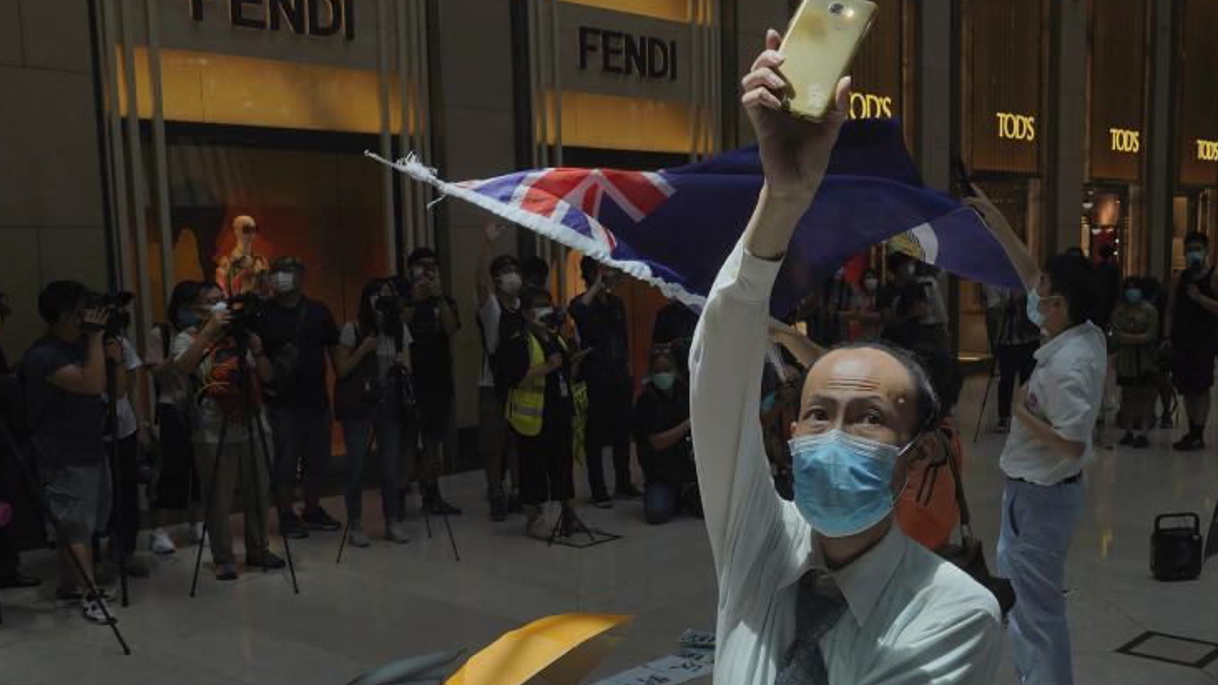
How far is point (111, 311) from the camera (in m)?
7.383
